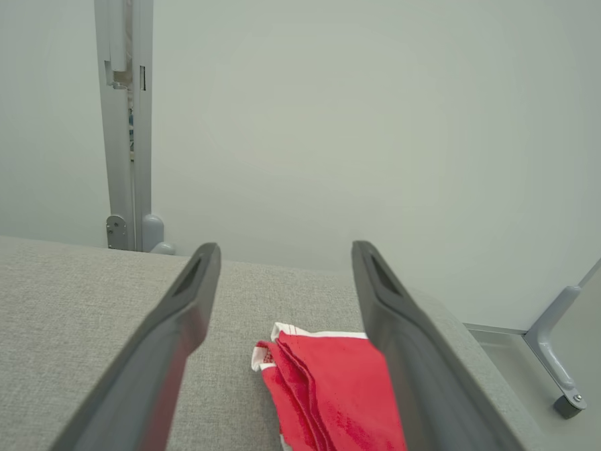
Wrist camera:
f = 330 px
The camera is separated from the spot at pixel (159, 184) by 0.435 metres.
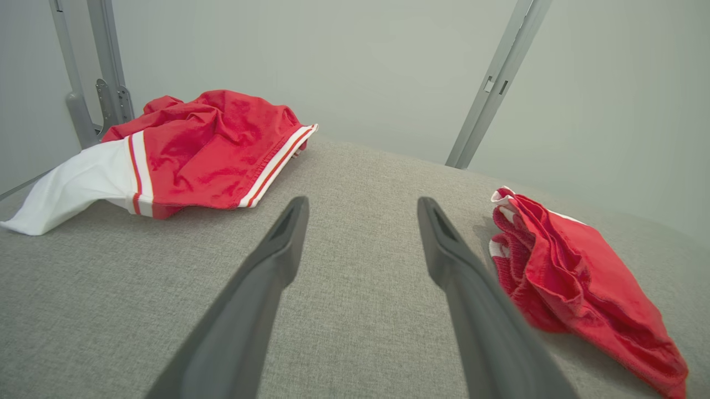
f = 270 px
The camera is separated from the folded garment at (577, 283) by 0.204 metres.
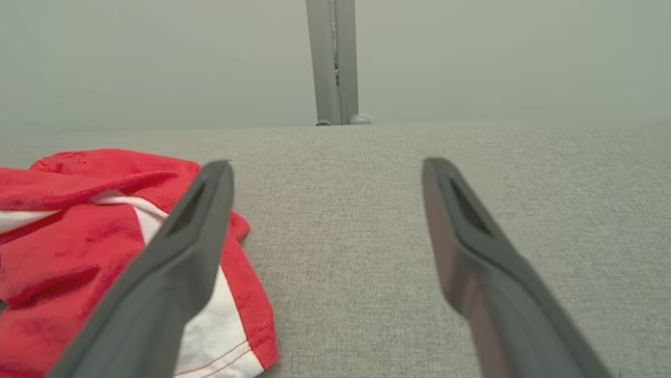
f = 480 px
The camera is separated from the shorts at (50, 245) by 0.243 metres.
